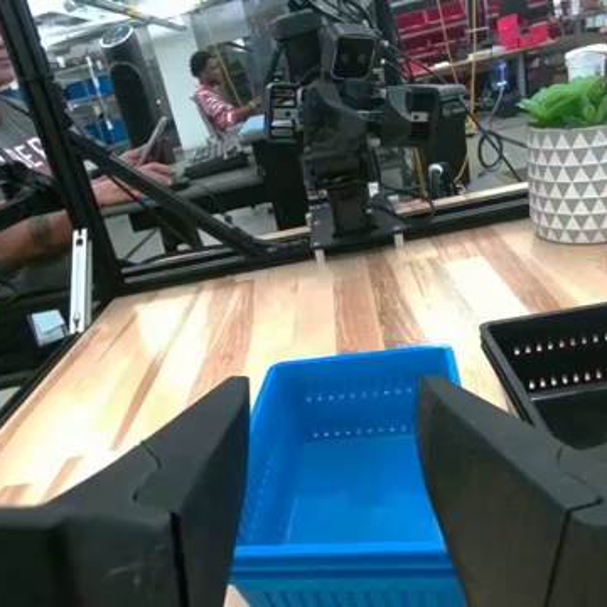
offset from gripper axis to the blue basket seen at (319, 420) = Right 0.02 m; down 0.14 m.
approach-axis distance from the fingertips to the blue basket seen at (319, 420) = 0.21 m.
